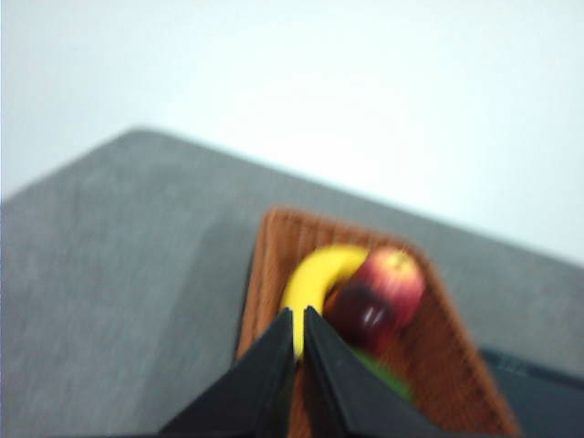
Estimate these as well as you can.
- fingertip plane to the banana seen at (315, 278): 23.6 centimetres
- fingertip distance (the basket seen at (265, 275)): 22.5 centimetres
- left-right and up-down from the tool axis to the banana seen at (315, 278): 1.4 centimetres to the right, then 11.5 centimetres down
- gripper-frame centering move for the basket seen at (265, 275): 2.9 centimetres to the left, then 9.3 centimetres down
